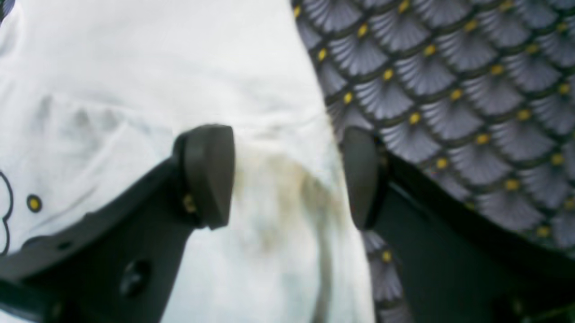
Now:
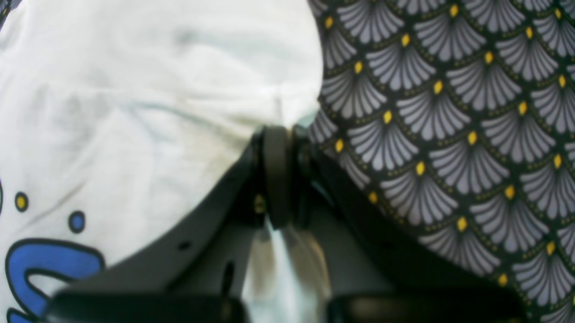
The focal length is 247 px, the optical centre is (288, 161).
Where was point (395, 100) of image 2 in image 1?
[377, 129]
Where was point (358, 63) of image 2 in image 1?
[348, 93]
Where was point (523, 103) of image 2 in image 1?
[481, 137]
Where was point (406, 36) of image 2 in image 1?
[390, 71]
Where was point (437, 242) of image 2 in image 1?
hidden
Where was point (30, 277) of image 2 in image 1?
hidden
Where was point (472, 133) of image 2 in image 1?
[438, 161]
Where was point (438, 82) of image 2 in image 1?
[414, 115]
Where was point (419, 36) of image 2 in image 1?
[402, 71]
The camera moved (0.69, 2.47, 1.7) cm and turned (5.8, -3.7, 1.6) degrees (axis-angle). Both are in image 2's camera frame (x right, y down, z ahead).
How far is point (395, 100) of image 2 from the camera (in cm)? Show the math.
In image 1: (377, 129)
Lens distortion: small
With the camera's turn undone = (377, 129) rotated by (-5.8, 3.7, -1.6) degrees = (394, 151)
Shift in y = 151 − 100 = 51 px
Pixels from centre = 151 − 161 = -10 px
Depth = (focal length × move down − pixels from centre × move ahead) / shift = (247 × 2.47 − (-10) × 1.7) / 51 = (610.09 − (-17)) / 51 = 627.09 / 51 = 12.3 cm
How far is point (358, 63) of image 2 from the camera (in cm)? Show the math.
In image 1: (348, 93)
Lens distortion: small
With the camera's turn undone = (348, 93) rotated by (-5.8, 3.7, -1.6) degrees = (362, 116)
Shift in y = 116 − 63 = 53 px
Pixels from centre = 116 − 161 = -45 px
Depth = (focal length × move down − pixels from centre × move ahead) / shift = (247 × 2.47 − (-45) × 1.7) / 53 = (610.09 − (-76.5)) / 53 = 686.59 / 53 = 13.0 cm
